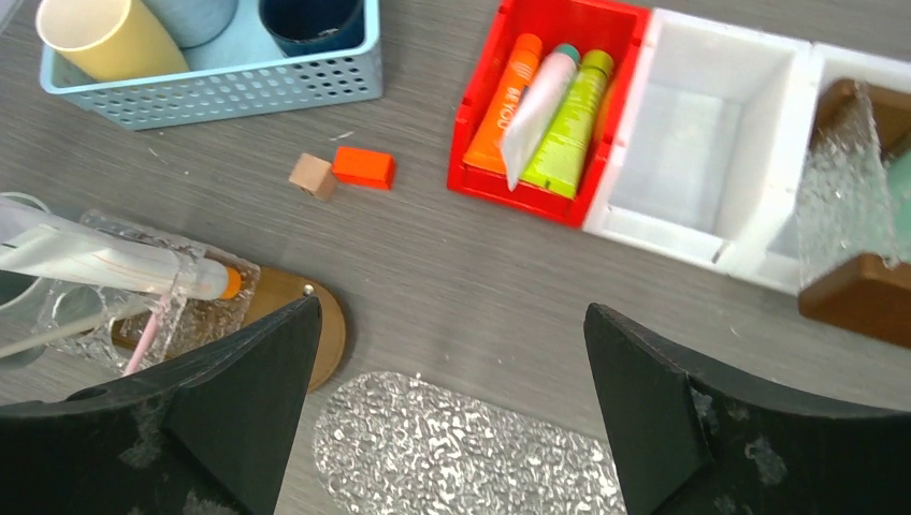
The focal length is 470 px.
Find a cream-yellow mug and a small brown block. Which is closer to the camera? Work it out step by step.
Cream-yellow mug: at (109, 37), depth ≈ 37.3 cm
Small brown block: at (312, 177), depth ≈ 41.4 cm
Compare the depths: 37.3 < 41.4
Closer to the camera: cream-yellow mug
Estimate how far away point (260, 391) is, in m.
0.107
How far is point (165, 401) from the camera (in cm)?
7.3
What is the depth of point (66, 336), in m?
0.319
